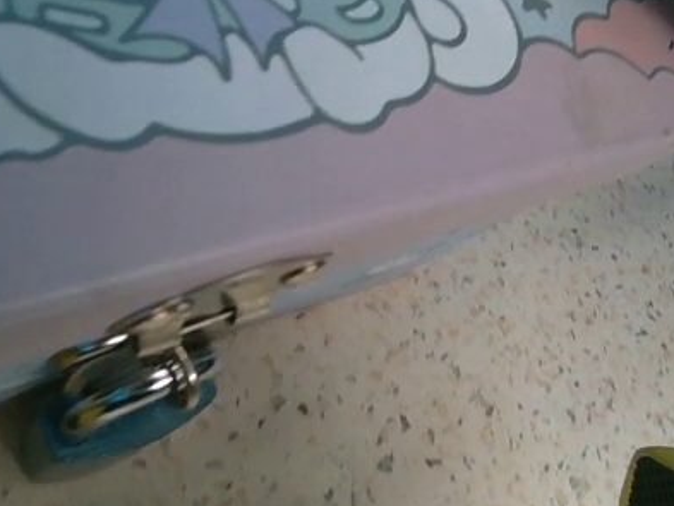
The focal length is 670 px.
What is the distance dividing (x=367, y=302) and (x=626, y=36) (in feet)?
0.252

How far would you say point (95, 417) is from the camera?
94 millimetres

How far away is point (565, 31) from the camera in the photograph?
84 mm

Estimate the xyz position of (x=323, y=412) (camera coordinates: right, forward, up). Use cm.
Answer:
(-0.3, 13.3, -3.2)

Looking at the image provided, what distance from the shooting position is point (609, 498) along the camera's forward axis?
0.166 metres

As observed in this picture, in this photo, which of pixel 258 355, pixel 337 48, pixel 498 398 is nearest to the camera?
pixel 337 48

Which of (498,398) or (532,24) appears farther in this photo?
(498,398)

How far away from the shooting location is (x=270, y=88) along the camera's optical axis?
5.8 centimetres

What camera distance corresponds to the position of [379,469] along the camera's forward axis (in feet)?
0.445

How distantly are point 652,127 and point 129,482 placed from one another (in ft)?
0.311

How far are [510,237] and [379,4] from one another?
12.1cm

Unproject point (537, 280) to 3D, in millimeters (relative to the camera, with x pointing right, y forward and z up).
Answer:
(52, 180, -7)

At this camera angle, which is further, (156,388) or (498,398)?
(498,398)

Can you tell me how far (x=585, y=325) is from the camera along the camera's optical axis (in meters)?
0.184

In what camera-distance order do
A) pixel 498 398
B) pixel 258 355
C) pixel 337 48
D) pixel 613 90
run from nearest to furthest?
pixel 337 48, pixel 613 90, pixel 258 355, pixel 498 398

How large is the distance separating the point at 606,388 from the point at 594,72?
117mm

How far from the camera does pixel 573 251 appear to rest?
0.192 m

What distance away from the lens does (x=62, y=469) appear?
0.105 meters

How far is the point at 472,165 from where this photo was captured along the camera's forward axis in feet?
0.223

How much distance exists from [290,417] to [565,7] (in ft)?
0.279

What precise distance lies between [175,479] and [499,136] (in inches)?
3.16

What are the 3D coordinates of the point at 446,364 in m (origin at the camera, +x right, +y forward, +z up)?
(0.024, 0.154, -0.025)

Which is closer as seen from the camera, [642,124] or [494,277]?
[642,124]
